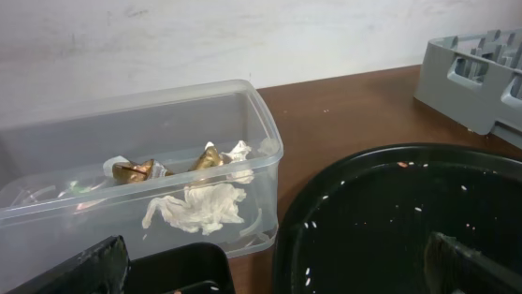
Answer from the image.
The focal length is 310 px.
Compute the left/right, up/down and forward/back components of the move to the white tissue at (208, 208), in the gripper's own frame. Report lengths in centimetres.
6.2 cm to the left; 9.9 cm down; 14.7 cm forward
